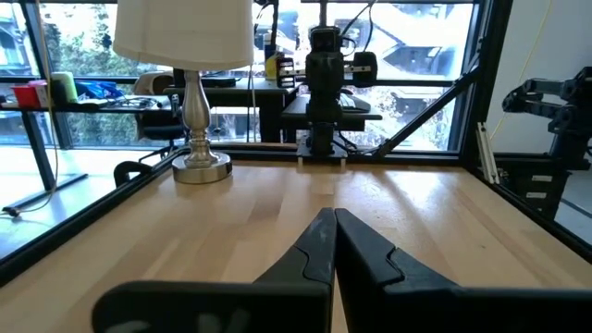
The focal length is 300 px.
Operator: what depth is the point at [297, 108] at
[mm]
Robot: 1068
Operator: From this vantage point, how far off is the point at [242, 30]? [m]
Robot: 0.539
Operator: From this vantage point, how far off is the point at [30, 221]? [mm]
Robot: 2237
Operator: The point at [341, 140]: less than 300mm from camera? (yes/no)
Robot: No
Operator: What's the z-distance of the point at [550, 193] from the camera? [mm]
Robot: 729
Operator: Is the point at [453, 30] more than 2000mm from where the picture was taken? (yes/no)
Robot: Yes
